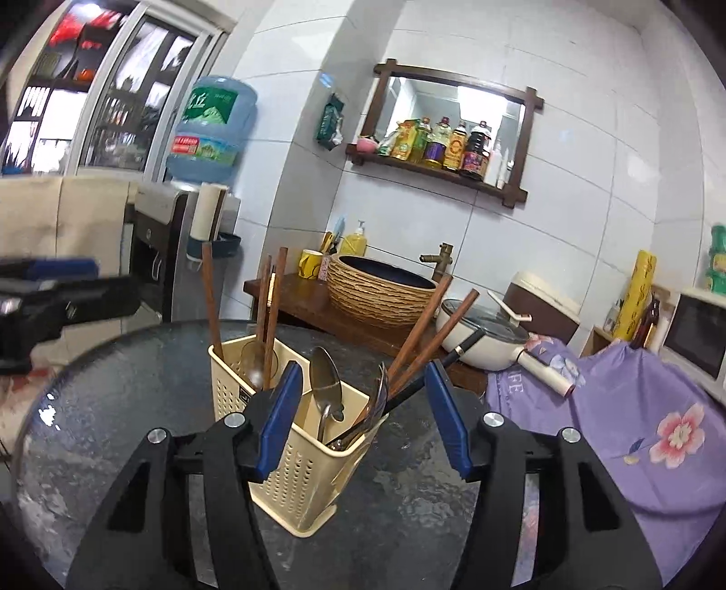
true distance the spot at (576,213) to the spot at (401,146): 785mm.
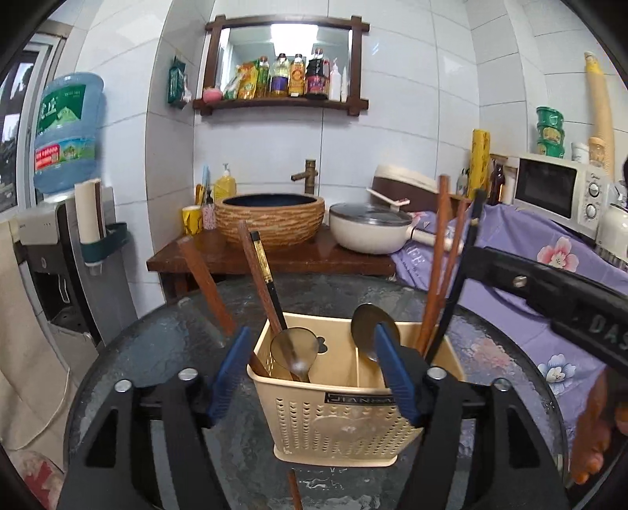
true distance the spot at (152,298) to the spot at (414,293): 896mm.
